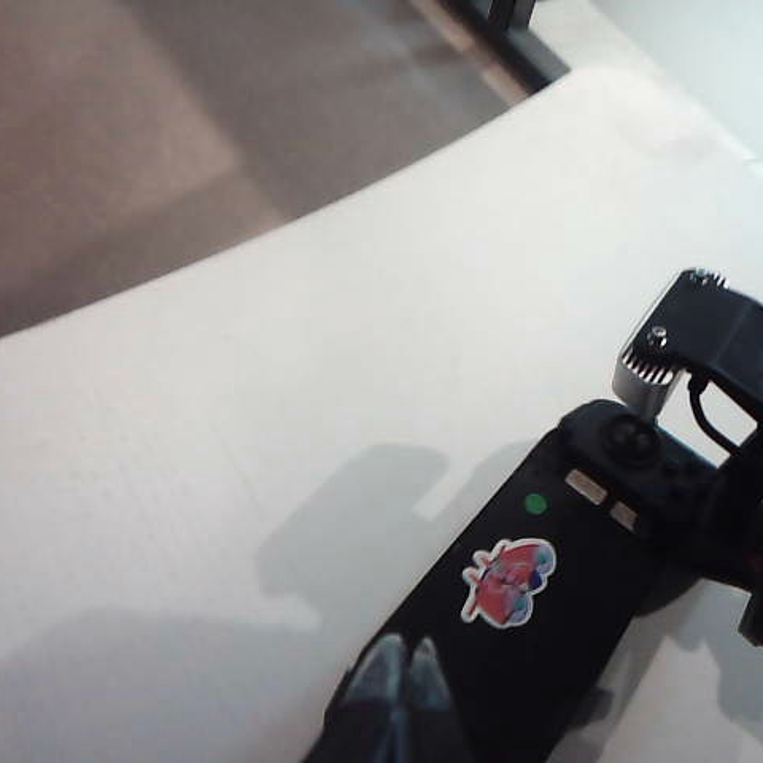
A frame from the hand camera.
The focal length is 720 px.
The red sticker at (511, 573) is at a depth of 31.4 cm.
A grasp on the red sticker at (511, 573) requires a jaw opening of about 3.5 cm.
